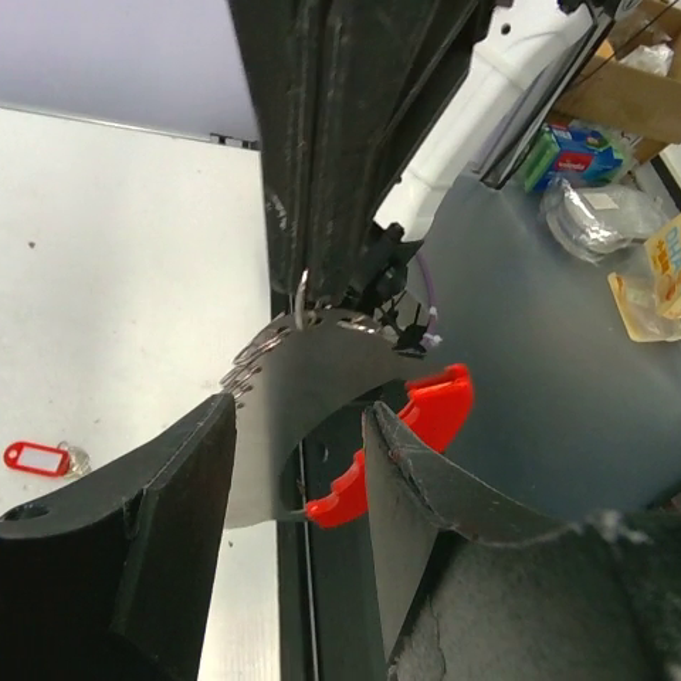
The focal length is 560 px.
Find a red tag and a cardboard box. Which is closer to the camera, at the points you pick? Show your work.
Red tag: pixel (30, 457), depth ≈ 42.4 cm
Cardboard box: pixel (654, 107), depth ≈ 78.0 cm
Depths: 42.4 < 78.0
Answer: red tag
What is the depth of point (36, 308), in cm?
49.5
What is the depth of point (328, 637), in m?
0.415
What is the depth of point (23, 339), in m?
0.476
